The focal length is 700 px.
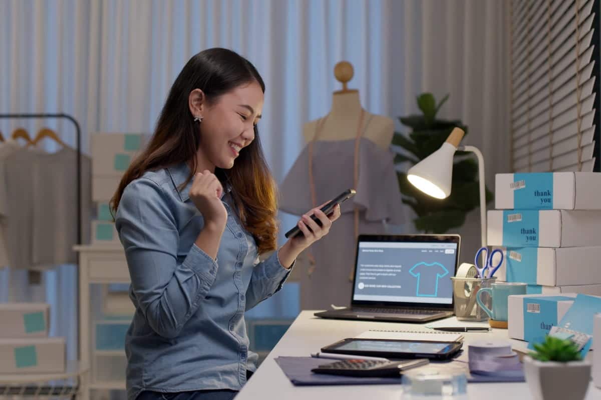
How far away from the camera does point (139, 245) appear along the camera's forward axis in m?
1.31

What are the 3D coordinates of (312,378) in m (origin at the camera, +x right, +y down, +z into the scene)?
(0.02, 0.27, 1.07)

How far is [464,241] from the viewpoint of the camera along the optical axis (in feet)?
11.7

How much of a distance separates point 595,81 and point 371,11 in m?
2.02

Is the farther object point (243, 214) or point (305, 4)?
point (305, 4)

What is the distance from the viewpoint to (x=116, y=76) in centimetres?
394

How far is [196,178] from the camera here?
1333 millimetres

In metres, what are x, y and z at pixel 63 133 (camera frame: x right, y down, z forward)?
(-1.37, -0.39, 4.04)

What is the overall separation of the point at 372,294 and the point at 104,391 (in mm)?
2398

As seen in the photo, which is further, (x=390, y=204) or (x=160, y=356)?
(x=390, y=204)

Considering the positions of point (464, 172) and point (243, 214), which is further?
point (464, 172)

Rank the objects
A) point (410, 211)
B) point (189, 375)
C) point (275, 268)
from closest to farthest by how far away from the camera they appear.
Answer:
point (189, 375), point (275, 268), point (410, 211)

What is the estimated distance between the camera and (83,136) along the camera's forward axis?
13.2 ft

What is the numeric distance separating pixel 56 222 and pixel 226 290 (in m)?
2.46

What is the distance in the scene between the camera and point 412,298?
1948 mm

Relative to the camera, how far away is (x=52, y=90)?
13.4 feet

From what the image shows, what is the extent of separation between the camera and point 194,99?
1.47m

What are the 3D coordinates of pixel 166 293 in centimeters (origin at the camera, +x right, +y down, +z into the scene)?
(-25, 17, 131)

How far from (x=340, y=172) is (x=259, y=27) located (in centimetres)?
123

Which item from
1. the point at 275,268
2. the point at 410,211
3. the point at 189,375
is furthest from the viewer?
the point at 410,211

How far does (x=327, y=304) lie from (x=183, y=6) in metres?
1.95

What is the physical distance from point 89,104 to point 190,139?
2.70 meters

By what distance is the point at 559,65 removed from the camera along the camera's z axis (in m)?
2.53
